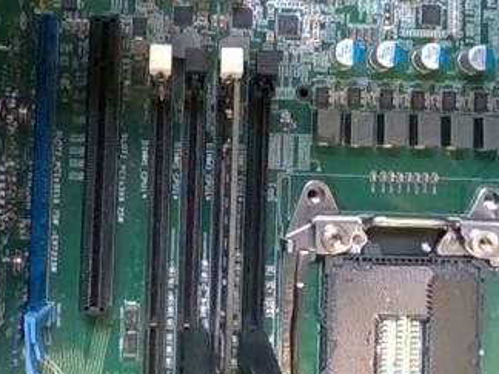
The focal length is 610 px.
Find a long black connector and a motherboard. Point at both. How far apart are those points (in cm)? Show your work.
Long black connector: pixel (105, 26), depth ≈ 18.9 cm
Motherboard: pixel (105, 130), depth ≈ 19.0 cm
Offset in the image plane ≈ 3.2 cm
Depth offset = 19.0 - 18.9 = 0.1 cm
Straight-line distance = √(offset in the image plane² + depth offset²) = √(3.2² + 0.1²) = 3.2 cm
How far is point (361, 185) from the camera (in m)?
0.190
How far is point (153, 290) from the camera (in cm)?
18.8
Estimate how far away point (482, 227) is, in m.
0.188
